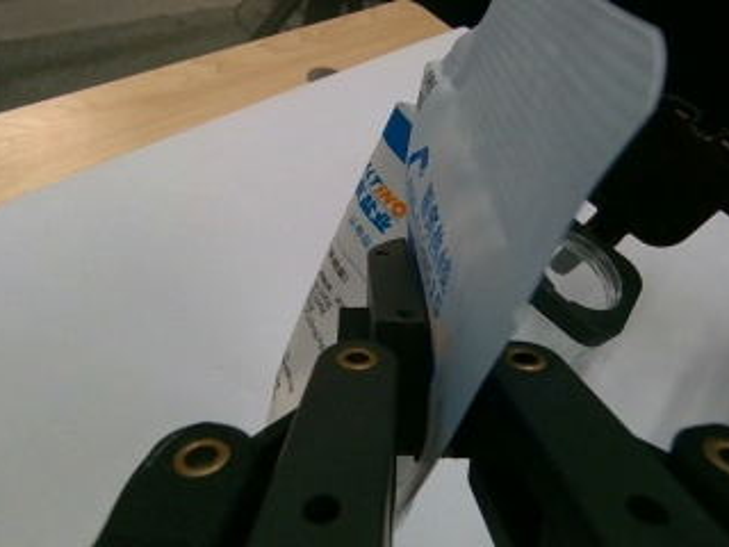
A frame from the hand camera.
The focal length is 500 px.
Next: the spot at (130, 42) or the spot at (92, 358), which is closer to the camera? spot at (92, 358)
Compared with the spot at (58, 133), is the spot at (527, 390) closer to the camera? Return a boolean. true
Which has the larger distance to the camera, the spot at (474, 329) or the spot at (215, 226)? spot at (215, 226)
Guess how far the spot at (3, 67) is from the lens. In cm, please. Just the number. 128.0
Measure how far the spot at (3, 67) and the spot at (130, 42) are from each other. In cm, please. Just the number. 35.5
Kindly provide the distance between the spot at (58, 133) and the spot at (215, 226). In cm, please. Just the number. 14.7
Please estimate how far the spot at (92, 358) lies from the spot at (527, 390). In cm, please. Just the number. 24.8
